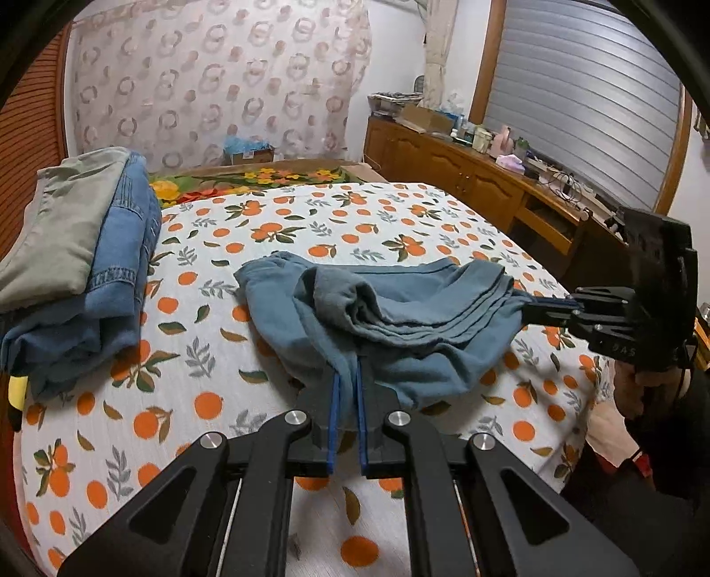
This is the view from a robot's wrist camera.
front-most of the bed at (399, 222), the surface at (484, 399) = surface at (484, 399)
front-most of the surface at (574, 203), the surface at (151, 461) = surface at (151, 461)
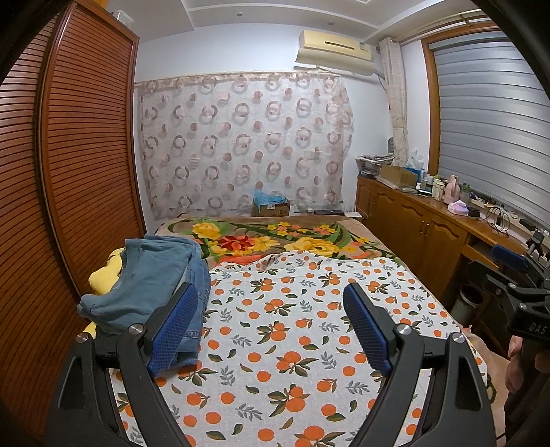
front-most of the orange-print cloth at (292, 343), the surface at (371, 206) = orange-print cloth at (292, 343)
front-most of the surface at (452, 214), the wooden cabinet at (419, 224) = surface at (452, 214)
